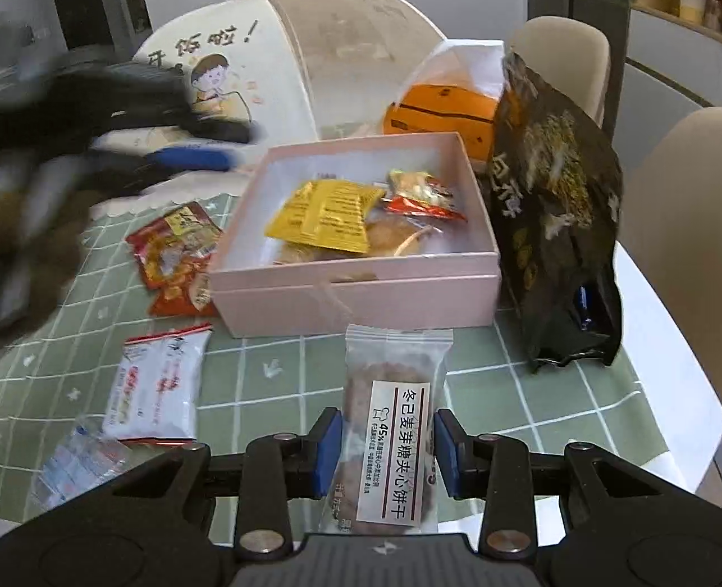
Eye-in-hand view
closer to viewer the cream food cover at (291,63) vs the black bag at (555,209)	black bag
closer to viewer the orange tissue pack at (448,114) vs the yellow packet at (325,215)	yellow packet
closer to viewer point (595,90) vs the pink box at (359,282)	pink box at (359,282)
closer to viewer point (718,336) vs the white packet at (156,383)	white packet at (156,383)
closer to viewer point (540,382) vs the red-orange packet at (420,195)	point (540,382)
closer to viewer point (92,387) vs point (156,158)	point (156,158)
